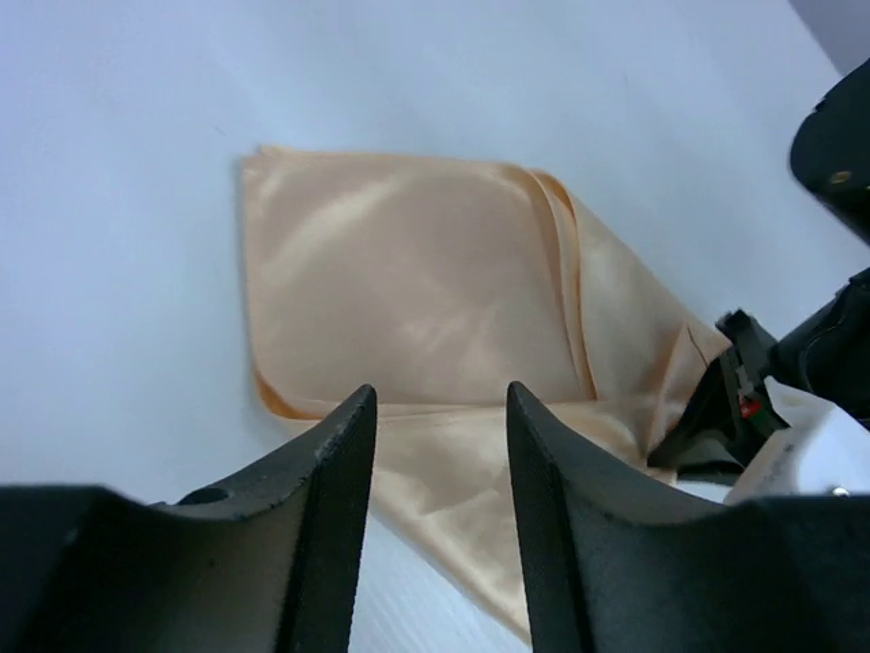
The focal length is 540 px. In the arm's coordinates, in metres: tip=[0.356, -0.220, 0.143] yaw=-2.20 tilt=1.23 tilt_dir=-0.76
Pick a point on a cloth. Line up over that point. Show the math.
Cloth: pixel (437, 282)
Spot straight below the gripper: (351, 446)
Gap right in the image ≈ 0.045 m
Gap up in the image ≈ 0.095 m
Image right, in the arm's axes = (cos(yaw), sin(yaw)) = (cos(-2.20), sin(-2.20)) = (-0.589, -0.808)
Image up, in the arm's axes = (-sin(yaw), cos(yaw)) = (0.808, -0.589)
Move = gap right × image right + gap up × image up = 0.045 × (-0.589, -0.808) + 0.095 × (0.808, -0.589) = (0.050, -0.092) m
New position = tip + move = (0.356, -0.220) + (0.050, -0.092) = (0.406, -0.312) m
Length of the move = √(0.050² + (-0.092)²) = 0.105 m
Already lined up (within 0.02 m)? 0.105 ≥ 0.02, so no
